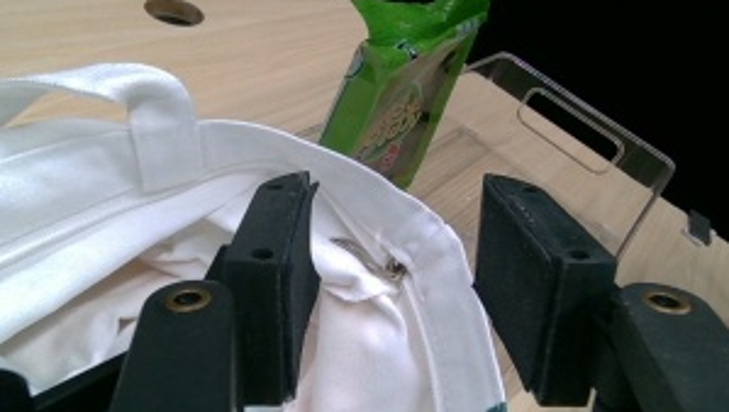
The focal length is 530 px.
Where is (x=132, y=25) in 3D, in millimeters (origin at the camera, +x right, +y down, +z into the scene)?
(-184, -143, 421)

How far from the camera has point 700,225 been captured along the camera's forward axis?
19.38 inches

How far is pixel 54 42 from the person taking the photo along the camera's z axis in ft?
1.223

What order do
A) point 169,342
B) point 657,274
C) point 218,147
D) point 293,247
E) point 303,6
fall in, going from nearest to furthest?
point 169,342 → point 293,247 → point 218,147 → point 657,274 → point 303,6

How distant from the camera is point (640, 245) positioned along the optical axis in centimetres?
43.9

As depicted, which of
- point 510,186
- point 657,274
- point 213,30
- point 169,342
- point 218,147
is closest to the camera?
point 169,342

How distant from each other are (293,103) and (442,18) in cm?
19.3

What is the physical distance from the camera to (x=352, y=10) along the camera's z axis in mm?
585

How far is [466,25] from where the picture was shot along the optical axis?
26.7cm

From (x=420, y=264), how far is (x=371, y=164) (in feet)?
0.284

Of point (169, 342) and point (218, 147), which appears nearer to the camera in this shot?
point (169, 342)

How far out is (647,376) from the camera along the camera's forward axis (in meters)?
0.064

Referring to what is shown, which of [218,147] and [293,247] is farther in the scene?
[218,147]

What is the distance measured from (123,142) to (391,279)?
0.115 metres

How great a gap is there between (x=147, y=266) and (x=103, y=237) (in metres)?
0.049

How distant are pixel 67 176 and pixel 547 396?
0.173 meters

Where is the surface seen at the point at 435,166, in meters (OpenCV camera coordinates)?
(0.056, -0.031, 0.422)

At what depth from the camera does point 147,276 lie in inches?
9.50

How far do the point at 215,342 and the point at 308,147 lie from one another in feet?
0.476

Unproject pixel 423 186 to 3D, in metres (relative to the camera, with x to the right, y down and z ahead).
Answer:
(0.044, -0.014, 0.397)

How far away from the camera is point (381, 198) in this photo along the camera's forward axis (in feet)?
0.693

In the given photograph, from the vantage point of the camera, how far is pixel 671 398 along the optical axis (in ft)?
0.192

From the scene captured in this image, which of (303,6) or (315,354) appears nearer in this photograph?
(315,354)
